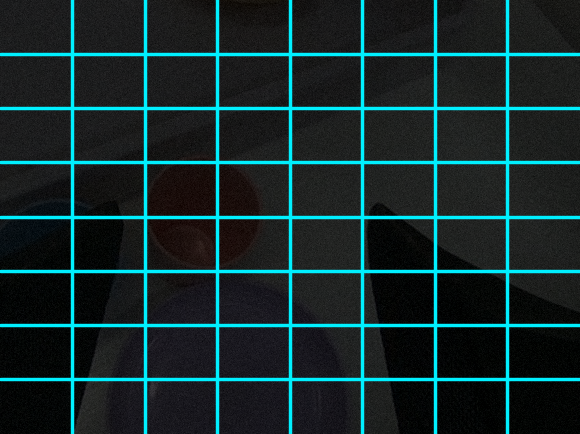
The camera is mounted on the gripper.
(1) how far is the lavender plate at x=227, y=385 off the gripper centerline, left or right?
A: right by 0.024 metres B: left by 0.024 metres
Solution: B
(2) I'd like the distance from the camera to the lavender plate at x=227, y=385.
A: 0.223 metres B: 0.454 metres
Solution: B
